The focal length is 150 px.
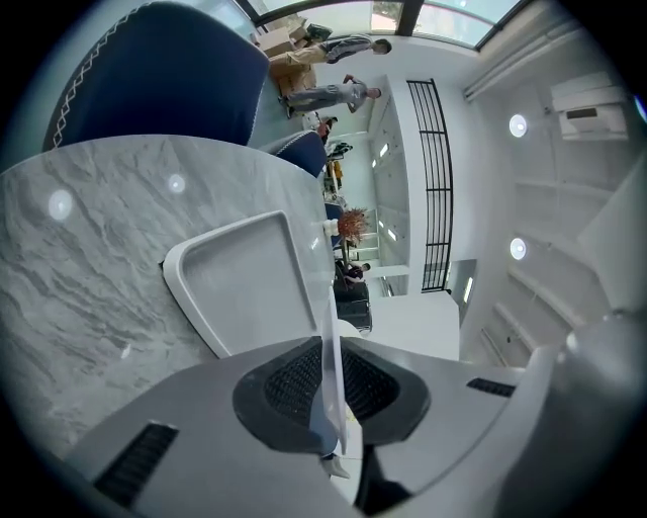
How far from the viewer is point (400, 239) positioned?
4137 mm

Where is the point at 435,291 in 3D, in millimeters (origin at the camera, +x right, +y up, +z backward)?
(3218, -943, -3962)

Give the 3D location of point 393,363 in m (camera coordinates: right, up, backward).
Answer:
(0.033, -0.051, -0.064)

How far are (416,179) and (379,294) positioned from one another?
3623 mm

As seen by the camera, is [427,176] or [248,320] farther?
[427,176]

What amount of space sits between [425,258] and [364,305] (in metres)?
2.123

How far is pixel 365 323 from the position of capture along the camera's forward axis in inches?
117.94

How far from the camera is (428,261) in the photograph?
3732 mm

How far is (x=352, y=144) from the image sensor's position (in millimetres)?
4773

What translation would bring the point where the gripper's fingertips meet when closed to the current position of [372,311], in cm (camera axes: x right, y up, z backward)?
(108.3, -116.5, -337.3)

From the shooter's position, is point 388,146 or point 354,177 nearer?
point 388,146

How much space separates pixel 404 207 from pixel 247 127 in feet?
13.476

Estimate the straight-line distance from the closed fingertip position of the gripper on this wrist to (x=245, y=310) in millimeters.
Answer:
151

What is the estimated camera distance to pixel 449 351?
235.7 centimetres

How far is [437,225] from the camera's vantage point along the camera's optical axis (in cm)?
333.4

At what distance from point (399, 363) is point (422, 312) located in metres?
4.060

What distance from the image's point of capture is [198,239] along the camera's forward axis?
12.1 cm

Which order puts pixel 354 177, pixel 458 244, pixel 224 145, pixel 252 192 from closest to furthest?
1. pixel 224 145
2. pixel 252 192
3. pixel 458 244
4. pixel 354 177

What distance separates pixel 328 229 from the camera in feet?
2.602

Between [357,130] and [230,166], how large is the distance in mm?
6254

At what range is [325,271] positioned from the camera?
0.729 metres

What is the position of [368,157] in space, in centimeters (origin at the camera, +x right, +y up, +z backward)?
(151.8, 375.8, -488.5)

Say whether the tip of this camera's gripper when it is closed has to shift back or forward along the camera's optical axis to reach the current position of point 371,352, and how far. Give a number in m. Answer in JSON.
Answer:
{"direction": "back", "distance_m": 0.033}

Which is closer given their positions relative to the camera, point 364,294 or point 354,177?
point 364,294

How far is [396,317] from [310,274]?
11.341 feet

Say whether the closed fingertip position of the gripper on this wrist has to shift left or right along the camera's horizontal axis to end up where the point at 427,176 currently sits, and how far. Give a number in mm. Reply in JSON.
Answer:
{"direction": "right", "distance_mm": 2359}

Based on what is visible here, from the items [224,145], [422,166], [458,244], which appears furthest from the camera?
[458,244]
